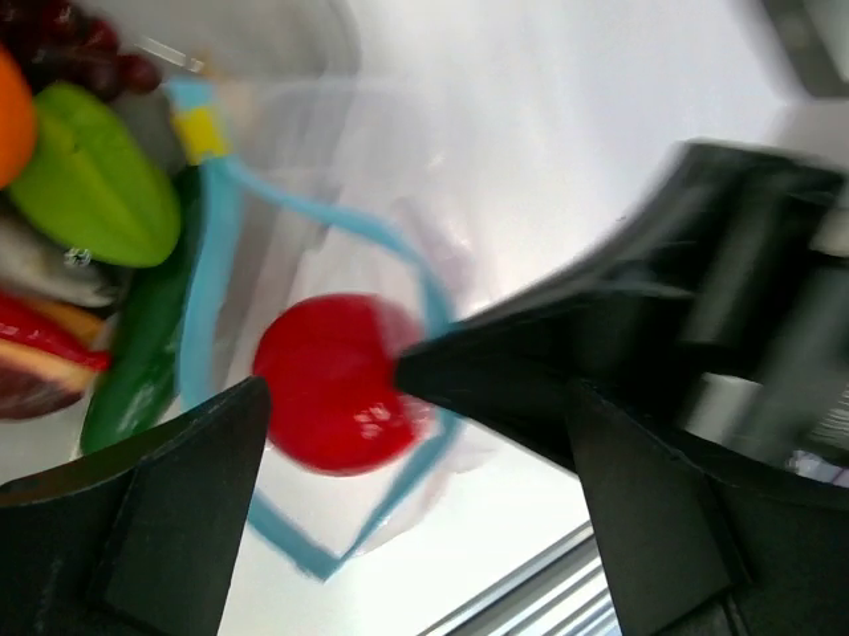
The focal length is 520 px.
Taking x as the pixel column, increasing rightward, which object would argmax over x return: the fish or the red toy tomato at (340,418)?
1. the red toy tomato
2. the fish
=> 1. the red toy tomato
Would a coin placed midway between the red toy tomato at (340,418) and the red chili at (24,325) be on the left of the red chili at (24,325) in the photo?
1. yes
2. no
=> 2. no
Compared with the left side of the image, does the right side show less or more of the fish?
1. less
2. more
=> 1. less
